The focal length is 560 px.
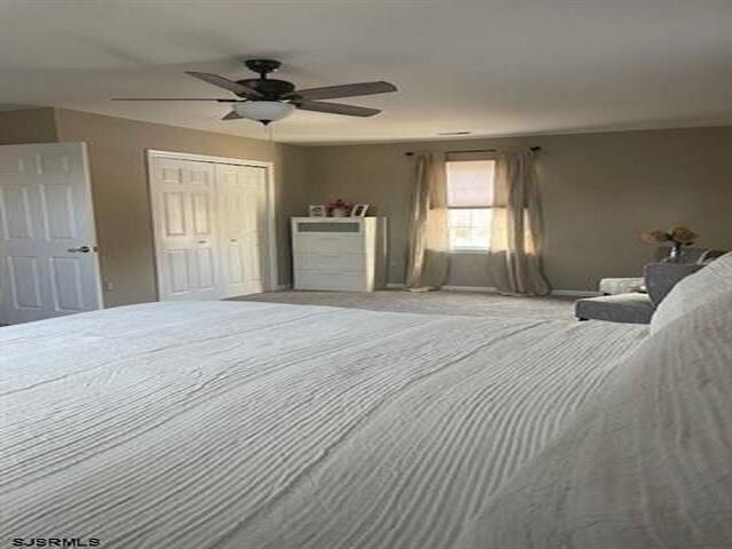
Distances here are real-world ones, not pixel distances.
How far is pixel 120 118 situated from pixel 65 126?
598mm

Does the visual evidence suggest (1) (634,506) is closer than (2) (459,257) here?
Yes

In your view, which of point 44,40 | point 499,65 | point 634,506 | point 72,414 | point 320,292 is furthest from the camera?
point 320,292

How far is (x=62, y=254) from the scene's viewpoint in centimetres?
527

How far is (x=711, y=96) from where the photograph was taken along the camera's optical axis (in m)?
4.91

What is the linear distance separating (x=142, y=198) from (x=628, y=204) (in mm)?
5822

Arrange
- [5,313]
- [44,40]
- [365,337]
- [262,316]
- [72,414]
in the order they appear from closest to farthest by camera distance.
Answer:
1. [72,414]
2. [365,337]
3. [262,316]
4. [44,40]
5. [5,313]

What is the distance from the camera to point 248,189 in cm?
754

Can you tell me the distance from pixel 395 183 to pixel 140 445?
7.39 m

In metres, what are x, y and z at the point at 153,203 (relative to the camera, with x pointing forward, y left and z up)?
(6.12, 2.30, 0.78)

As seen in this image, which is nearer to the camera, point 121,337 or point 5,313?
point 121,337

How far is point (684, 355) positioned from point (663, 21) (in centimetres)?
271

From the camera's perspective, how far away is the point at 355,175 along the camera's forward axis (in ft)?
27.7

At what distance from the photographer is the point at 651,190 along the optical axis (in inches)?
277

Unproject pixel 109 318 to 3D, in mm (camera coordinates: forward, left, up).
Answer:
(2430, 1107, -190)

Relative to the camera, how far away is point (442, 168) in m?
7.90

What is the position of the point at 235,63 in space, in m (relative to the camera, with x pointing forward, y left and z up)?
(3.62, 0.84, 1.36)

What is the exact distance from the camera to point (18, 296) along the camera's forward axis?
18.2 feet

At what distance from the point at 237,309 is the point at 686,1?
8.32 feet

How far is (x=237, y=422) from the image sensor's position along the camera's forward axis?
115 centimetres

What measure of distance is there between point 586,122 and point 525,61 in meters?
3.11

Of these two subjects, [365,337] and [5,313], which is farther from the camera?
[5,313]

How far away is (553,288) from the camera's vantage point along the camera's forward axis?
760 cm
